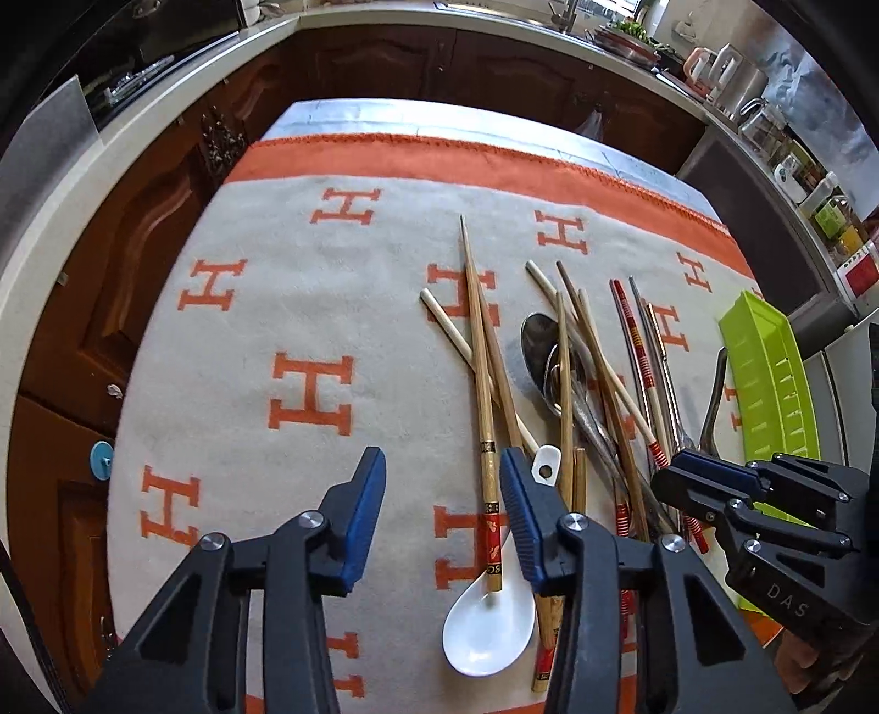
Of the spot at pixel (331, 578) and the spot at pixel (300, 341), the spot at pixel (331, 578) is higher.
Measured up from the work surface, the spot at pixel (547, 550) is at 0.09 metres.
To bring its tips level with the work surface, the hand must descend 0.04 metres.
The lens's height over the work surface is 0.17 metres.
